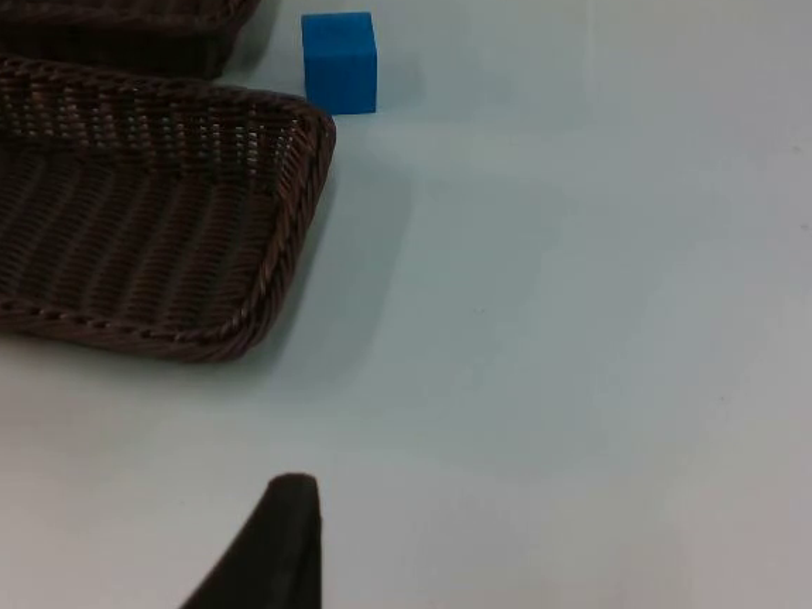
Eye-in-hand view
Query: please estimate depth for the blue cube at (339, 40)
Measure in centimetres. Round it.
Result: About 58 cm from the camera.
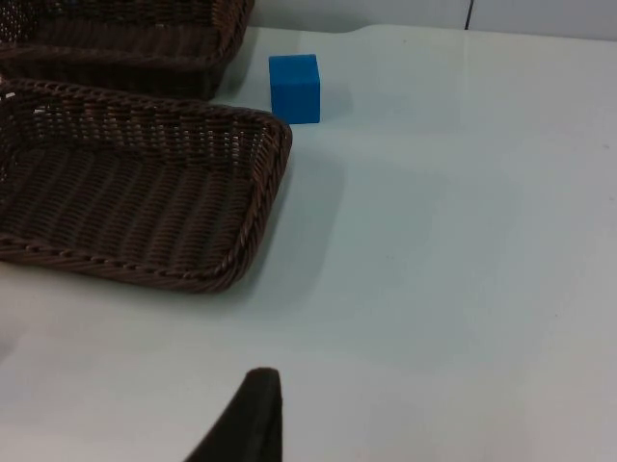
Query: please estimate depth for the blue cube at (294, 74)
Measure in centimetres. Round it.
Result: About 58 cm from the camera.
